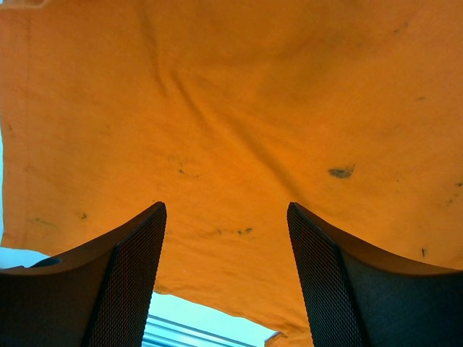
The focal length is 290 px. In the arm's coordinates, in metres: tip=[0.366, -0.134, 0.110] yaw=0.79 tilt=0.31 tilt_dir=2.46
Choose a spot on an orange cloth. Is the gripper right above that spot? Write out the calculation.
Orange cloth: pixel (219, 110)
Going straight down, the gripper lands at: (230, 133)
Error right in the image ~ -0.008 m
Error up in the image ~ 0.020 m
Image right, in the arm's axes = (cos(yaw), sin(yaw)) = (cos(0.79), sin(0.79)) = (0.704, 0.710)
Image up, in the arm's axes = (-sin(yaw), cos(yaw)) = (-0.710, 0.704)
Move = error right * image right + error up * image up = -0.008 * (0.704, 0.710) + 0.020 * (-0.710, 0.704) = (-0.020, 0.008) m
New position = tip + move = (0.366, -0.134) + (-0.020, 0.008) = (0.346, -0.126) m
Length of the move = sqrt((-0.020)**2 + 0.008**2) = 0.022 m
Lined up (within 0.02 m)? 0.022 >= 0.02, so no
